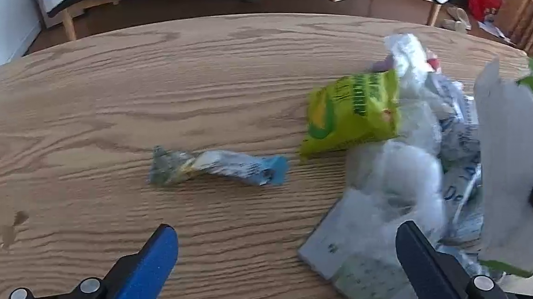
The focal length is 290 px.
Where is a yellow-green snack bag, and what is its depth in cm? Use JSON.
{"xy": [352, 113], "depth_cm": 19.9}
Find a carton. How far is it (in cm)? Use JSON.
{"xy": [520, 152], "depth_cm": 11.2}
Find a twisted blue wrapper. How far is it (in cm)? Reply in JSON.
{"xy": [217, 167], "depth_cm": 19.7}
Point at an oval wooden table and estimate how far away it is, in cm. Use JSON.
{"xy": [96, 106], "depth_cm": 24.5}
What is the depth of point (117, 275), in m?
0.073
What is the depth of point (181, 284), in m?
0.160
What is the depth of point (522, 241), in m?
0.114
